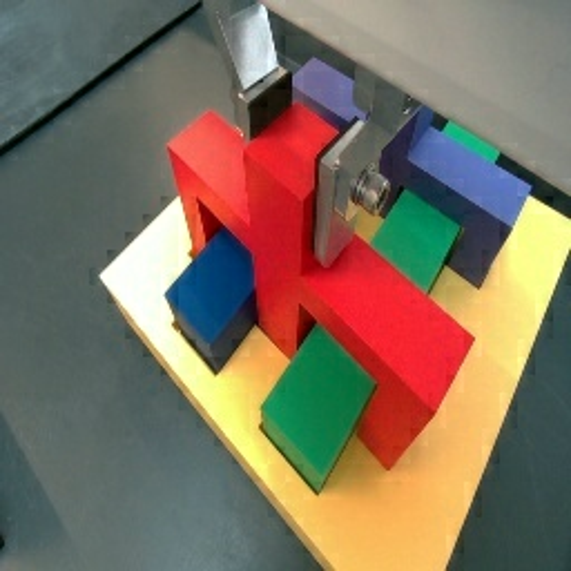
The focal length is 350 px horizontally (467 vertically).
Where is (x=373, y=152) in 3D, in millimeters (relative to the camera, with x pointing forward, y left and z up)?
(116, -31, 33)

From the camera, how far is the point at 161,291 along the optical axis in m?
0.223

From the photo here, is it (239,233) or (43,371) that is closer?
(239,233)

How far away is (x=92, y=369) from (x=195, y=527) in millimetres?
119

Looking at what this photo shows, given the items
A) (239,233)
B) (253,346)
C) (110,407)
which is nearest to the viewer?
(239,233)

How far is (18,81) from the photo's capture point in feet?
1.196

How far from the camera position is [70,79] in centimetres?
38.8

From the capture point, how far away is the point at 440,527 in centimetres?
16.4

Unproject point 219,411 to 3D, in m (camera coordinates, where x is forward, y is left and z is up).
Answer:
(0.190, 0.032, -0.052)

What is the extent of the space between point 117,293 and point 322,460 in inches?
5.99

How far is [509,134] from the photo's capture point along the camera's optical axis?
6.2 cm

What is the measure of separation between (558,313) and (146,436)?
31.6cm

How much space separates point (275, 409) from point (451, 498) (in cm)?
9.3

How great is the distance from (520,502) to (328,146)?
0.705 ft

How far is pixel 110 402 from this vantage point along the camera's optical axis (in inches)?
9.84

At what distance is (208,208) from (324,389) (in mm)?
101

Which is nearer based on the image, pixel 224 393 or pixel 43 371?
pixel 224 393

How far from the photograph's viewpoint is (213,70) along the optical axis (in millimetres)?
408

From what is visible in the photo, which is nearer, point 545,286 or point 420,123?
point 420,123

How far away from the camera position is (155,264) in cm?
23.1

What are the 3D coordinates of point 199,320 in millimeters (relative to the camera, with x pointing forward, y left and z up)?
(182, 41, -14)

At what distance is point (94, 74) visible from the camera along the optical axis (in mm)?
401

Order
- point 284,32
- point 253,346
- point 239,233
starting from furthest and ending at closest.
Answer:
1. point 284,32
2. point 253,346
3. point 239,233
